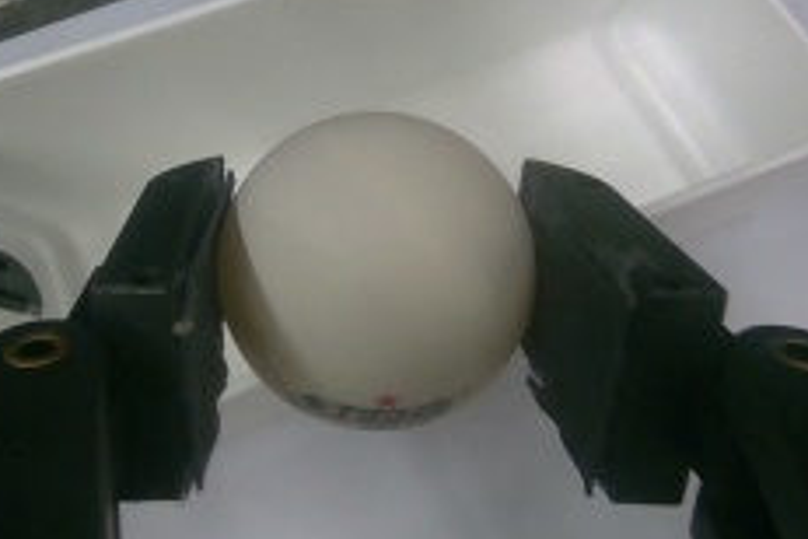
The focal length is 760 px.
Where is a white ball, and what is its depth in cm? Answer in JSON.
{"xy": [393, 355], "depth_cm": 8.1}
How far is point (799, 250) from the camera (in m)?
0.26
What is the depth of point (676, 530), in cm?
23.0
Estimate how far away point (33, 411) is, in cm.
6.1
